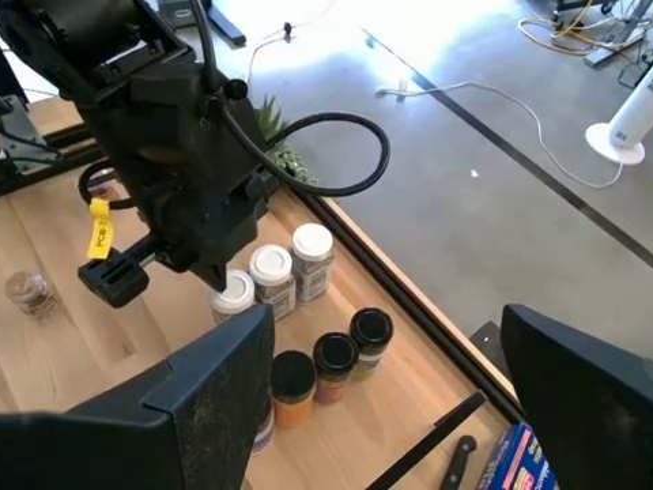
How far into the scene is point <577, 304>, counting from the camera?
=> Approximately 159.2 cm
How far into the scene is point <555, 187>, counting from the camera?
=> Approximately 195.6 cm
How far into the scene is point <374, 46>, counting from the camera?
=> Approximately 251.7 cm
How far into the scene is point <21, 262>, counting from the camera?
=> Approximately 61.8 cm
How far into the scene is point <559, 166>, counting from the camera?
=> Approximately 204.1 cm
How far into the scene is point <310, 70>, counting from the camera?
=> Approximately 233.6 cm
